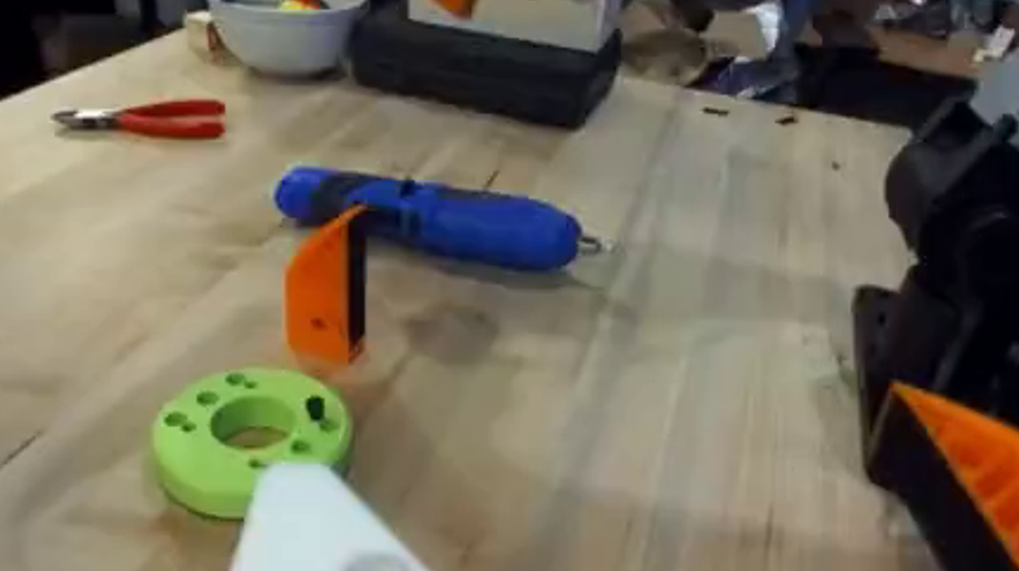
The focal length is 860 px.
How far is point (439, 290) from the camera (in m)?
0.542
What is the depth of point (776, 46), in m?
1.548
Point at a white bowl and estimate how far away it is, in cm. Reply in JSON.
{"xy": [283, 41], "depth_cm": 79.3}
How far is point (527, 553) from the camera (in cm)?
37.4
